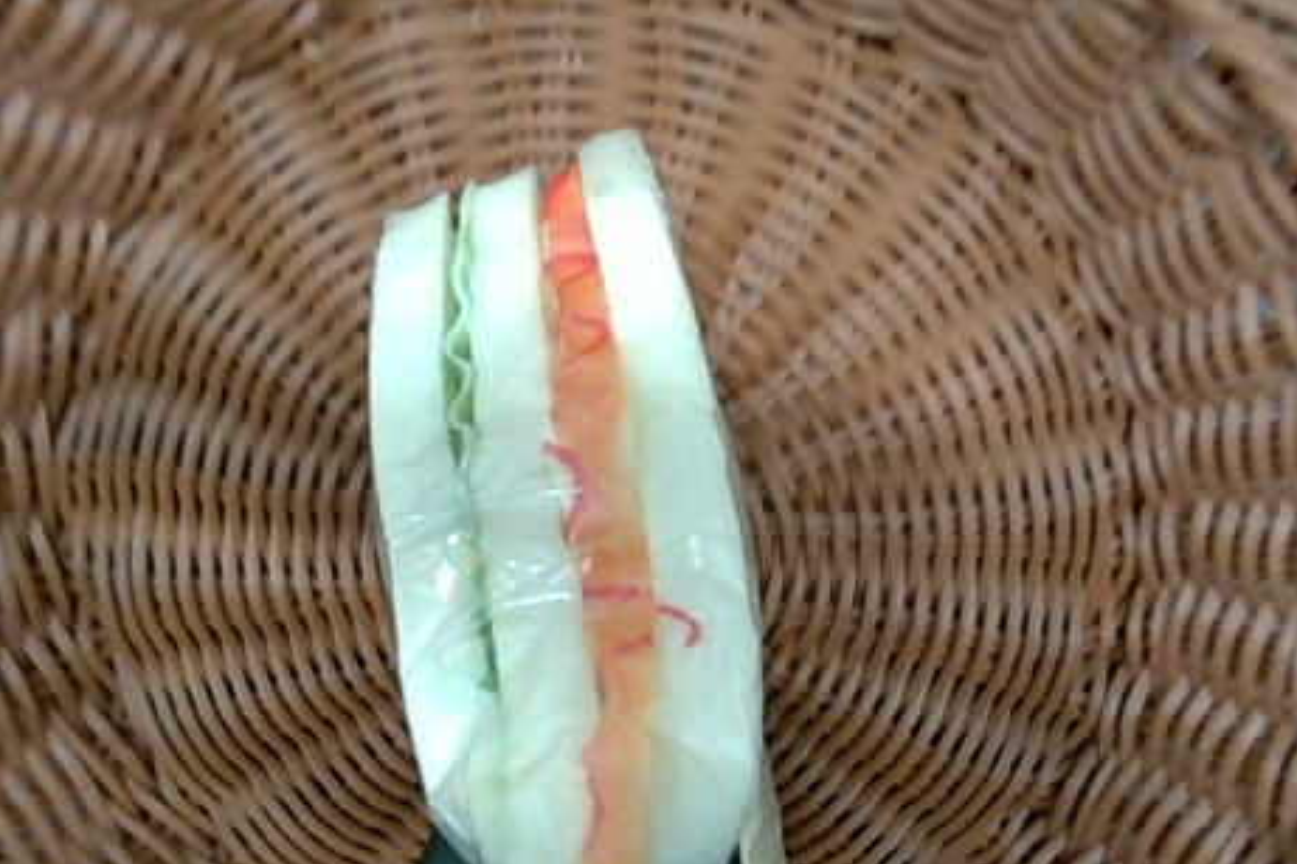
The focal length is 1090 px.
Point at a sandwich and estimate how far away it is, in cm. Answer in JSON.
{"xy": [578, 640], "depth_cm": 13.8}
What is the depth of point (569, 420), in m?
0.15
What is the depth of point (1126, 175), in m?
0.19
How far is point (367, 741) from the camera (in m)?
0.23
